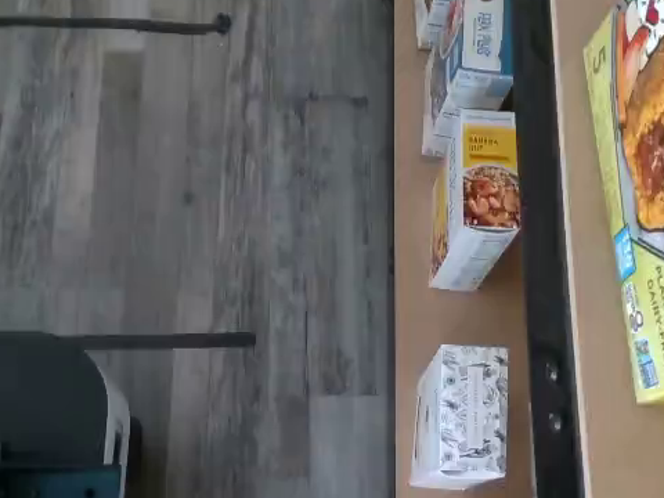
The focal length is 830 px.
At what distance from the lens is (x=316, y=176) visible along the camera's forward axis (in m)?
0.970

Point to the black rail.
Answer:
(547, 292)

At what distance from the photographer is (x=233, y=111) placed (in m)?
0.999

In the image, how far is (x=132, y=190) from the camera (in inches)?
38.15

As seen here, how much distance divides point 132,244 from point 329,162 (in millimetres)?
245

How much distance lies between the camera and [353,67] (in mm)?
1015

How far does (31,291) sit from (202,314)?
0.627ft

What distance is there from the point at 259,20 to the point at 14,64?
29.8cm

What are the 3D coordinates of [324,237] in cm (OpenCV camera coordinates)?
(-0.9, -1.3, 94.4)

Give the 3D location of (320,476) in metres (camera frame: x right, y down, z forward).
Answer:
(-0.012, 0.235, 0.851)

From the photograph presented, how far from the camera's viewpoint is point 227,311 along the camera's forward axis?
917 millimetres

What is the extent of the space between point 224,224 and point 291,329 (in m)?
0.147

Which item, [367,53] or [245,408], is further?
[367,53]

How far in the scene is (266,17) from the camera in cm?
104.0

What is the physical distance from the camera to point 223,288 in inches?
36.49

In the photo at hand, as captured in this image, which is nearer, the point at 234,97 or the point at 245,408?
the point at 245,408

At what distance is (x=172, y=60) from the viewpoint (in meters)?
1.023
